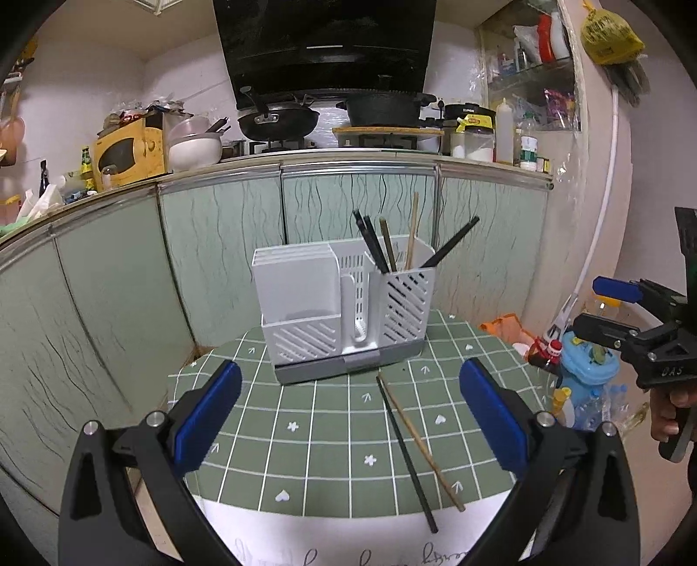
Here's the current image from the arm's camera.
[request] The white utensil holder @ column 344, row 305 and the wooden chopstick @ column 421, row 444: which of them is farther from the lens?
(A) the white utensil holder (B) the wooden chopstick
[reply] A
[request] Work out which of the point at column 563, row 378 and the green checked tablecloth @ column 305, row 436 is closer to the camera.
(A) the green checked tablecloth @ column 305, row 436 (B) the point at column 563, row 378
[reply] A
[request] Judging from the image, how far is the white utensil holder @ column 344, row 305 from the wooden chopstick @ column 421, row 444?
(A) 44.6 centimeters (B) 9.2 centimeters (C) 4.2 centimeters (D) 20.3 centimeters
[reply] D
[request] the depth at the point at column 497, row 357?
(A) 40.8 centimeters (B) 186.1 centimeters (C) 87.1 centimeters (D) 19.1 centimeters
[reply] A
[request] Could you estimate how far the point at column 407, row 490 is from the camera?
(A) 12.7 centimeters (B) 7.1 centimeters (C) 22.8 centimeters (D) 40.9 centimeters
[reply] C
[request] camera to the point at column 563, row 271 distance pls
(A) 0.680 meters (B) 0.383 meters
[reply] A
